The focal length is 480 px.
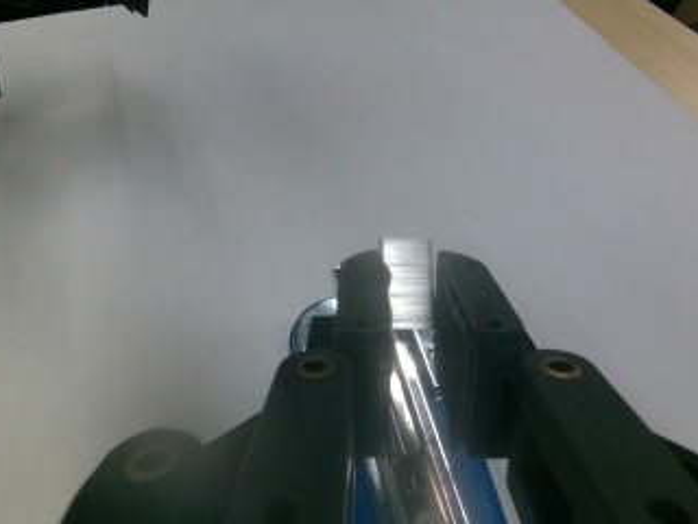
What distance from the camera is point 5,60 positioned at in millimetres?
359

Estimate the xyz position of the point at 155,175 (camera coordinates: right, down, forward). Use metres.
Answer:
(-0.107, -0.048, 0.266)

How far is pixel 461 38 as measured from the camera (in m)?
0.331

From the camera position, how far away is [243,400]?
18.3 centimetres

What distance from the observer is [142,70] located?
0.335 metres

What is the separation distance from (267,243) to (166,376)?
7.5 centimetres

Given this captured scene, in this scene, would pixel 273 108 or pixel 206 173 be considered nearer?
pixel 206 173

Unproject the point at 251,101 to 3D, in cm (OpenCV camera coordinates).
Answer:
(-6.1, -10.2, 30.3)

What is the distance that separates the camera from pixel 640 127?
0.261m

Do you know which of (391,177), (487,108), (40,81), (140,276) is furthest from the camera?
(40,81)

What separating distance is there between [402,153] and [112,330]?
0.168 m

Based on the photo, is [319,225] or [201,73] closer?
[319,225]

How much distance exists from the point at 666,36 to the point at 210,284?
38.3 cm

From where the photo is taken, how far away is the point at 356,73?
314 mm

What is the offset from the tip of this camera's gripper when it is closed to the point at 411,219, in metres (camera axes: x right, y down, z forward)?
(0.018, -0.027, 0.121)

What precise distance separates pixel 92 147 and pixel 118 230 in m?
0.077

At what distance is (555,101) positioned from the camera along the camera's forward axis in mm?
281

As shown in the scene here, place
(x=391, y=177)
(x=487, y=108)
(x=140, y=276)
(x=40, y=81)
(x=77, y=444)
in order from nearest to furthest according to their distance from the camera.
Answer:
(x=77, y=444) < (x=140, y=276) < (x=391, y=177) < (x=487, y=108) < (x=40, y=81)

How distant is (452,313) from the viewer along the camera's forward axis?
82 millimetres

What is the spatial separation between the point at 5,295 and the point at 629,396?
10.63 inches

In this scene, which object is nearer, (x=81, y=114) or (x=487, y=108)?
(x=487, y=108)

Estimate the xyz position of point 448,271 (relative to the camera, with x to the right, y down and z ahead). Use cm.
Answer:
(1.9, 0.2, 9.1)

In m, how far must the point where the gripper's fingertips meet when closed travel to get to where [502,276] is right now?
0.112

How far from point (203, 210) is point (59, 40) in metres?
0.243

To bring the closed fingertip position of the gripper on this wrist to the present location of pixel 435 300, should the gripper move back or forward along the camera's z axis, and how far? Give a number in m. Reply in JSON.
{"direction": "back", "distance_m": 0.021}

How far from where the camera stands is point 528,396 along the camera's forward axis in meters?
0.065

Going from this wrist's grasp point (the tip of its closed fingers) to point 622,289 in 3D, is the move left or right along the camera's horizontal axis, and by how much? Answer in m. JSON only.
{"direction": "right", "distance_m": 0.105}
